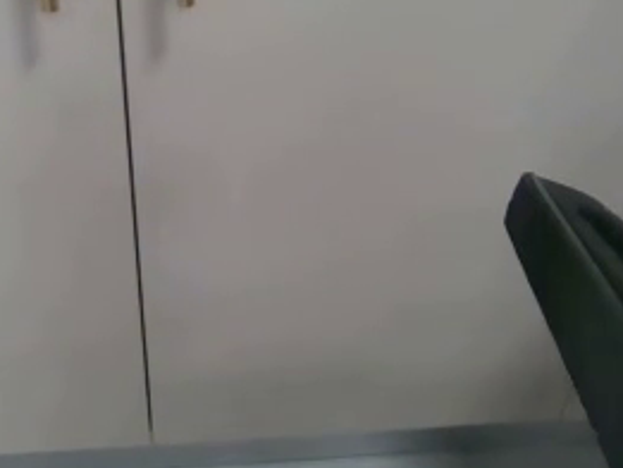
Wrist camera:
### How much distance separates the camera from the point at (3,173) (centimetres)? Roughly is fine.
Its depth is about 54 centimetres.

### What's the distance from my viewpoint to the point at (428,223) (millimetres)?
Roughly 666 millimetres.

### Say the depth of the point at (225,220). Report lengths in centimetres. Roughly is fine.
Looks like 62 centimetres.

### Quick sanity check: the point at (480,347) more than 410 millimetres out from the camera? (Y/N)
Y

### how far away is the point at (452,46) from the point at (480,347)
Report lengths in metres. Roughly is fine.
About 0.34 metres.

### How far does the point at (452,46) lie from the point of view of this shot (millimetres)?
Estimated at 563 millimetres.

